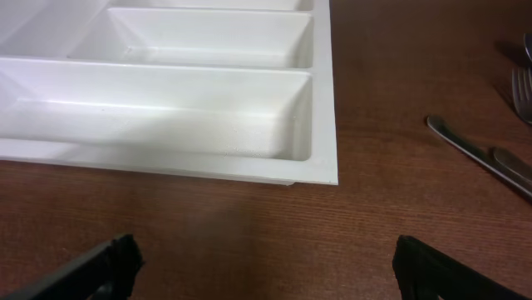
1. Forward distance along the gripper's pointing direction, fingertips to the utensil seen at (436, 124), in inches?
Roughly 7.0 inches
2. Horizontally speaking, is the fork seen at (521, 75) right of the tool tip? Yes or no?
Yes
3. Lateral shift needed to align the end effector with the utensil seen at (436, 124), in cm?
16.8 centimetres right
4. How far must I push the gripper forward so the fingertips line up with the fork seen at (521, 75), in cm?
Roughly 23.9 centimetres
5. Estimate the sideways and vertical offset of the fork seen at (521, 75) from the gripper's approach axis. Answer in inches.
11.4 inches right; 0.8 inches up
